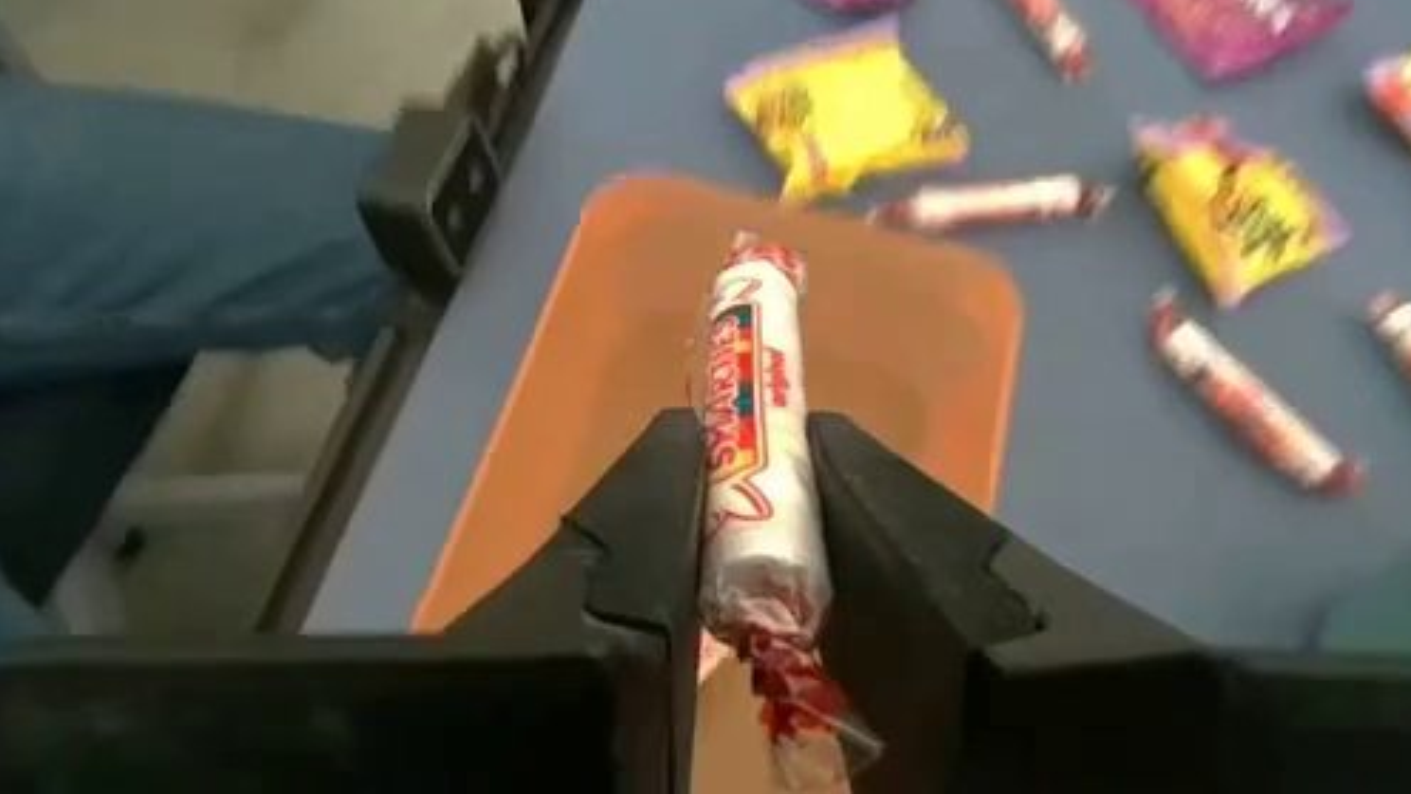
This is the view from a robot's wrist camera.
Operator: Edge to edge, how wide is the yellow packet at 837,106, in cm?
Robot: 6.9 cm
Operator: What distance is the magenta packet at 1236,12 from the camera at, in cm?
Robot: The camera is 39.2 cm from the magenta packet at 1236,12.
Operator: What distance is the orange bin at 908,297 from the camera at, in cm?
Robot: 27.8 cm from the camera.
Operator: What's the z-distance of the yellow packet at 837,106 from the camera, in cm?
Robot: It's about 34.6 cm away.
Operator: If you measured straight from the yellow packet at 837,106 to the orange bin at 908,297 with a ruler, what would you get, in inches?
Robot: My estimate is 3.9 in.
